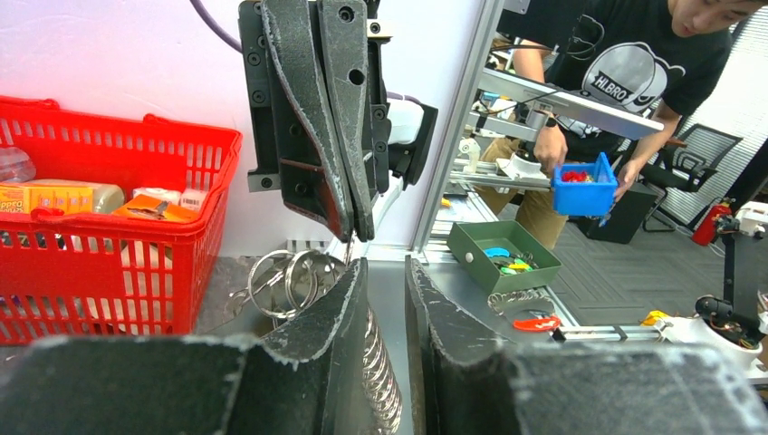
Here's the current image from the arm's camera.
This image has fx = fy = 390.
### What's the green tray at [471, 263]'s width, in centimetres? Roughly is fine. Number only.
21

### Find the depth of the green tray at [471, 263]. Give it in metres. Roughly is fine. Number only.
0.87

